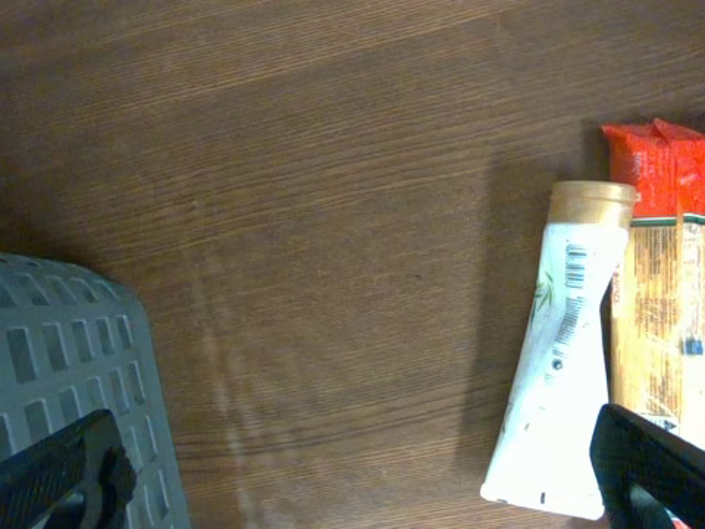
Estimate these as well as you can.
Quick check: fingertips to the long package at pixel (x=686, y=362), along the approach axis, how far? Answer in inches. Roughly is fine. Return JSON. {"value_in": 6}
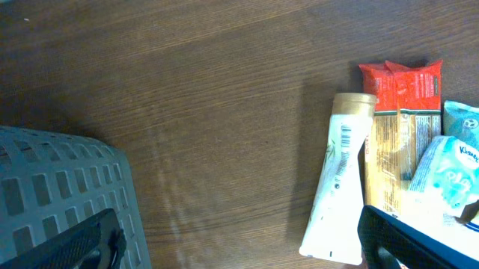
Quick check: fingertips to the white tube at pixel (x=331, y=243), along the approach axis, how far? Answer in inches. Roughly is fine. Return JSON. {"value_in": 6}
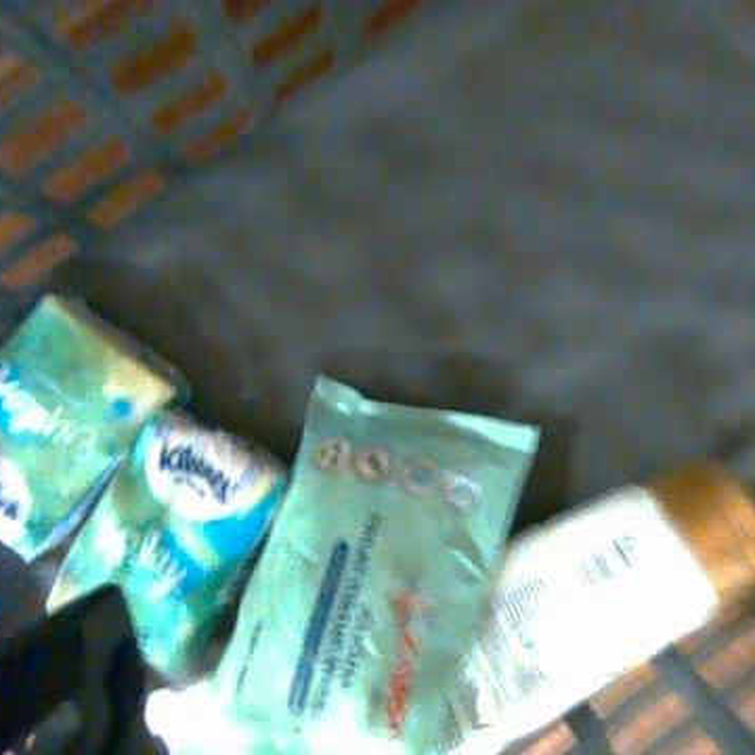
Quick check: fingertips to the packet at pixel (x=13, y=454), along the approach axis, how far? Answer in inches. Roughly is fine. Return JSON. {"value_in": 4}
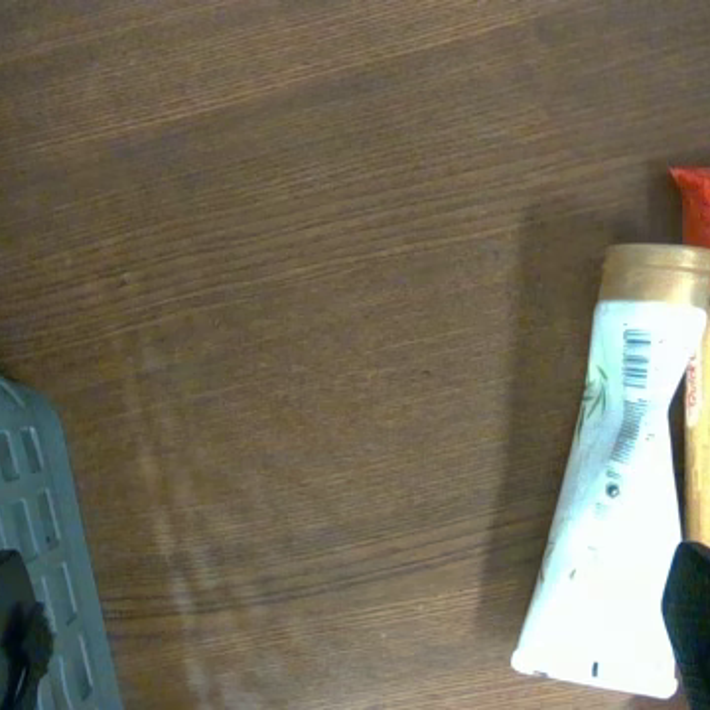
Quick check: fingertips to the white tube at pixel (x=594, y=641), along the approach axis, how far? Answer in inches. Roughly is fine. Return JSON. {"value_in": 6}
